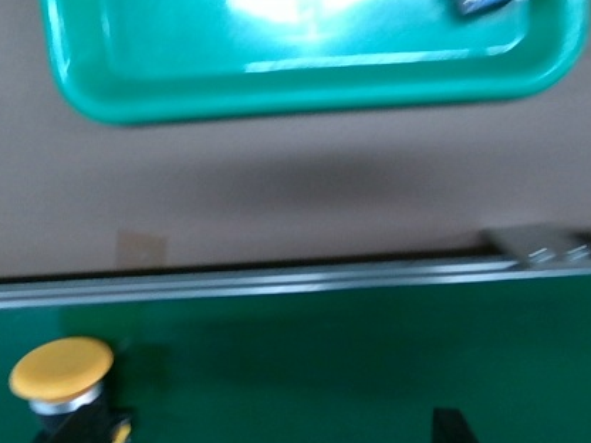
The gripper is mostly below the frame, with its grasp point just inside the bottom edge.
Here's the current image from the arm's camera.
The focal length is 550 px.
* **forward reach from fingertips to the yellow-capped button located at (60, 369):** 6.8 cm
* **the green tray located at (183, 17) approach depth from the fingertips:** 13.2 cm
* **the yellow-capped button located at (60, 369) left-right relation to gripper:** Left
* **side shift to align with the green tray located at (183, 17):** Left by 5.3 cm
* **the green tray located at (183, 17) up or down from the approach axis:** Up
